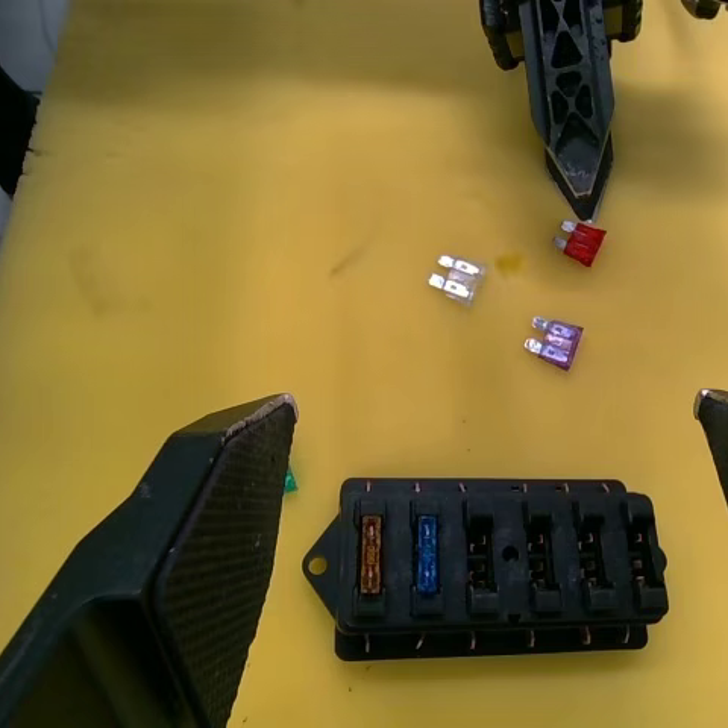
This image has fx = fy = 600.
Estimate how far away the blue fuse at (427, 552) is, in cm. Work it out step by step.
Physical size ≈ 2.0 cm
Endpoints: (427, 514), (427, 595)
Size in the image = 595 - 514 = 81 px
Distance = focal length · physical size / size in the image = 600 · 2.0 / 81 = 14.8 cm
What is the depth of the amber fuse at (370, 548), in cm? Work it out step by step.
Physical size ≈ 1.9 cm
Endpoints: (370, 516), (370, 595)
Size in the image = 595 - 516 = 79 px
Distance = focal length · physical size / size in the image = 600 · 1.9 / 79 = 14.4 cm
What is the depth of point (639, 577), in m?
0.17
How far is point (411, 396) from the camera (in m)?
0.20
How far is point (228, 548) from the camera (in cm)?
7.3
